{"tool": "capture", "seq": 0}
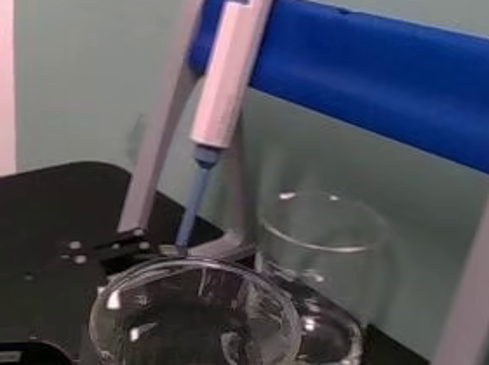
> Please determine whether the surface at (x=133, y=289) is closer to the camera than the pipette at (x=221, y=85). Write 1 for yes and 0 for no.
1
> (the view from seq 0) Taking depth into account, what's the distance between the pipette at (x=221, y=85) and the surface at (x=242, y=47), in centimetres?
3.0
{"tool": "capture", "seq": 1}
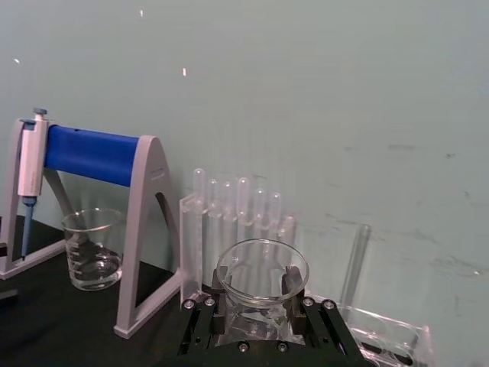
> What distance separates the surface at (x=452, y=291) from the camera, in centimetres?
36.2
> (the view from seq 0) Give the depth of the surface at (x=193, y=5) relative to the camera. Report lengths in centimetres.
52.5
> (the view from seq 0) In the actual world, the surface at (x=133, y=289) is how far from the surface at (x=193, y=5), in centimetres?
39.3
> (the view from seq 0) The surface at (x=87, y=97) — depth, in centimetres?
88.7
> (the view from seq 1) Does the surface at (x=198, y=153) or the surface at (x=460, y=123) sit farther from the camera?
surface at (x=198, y=153)
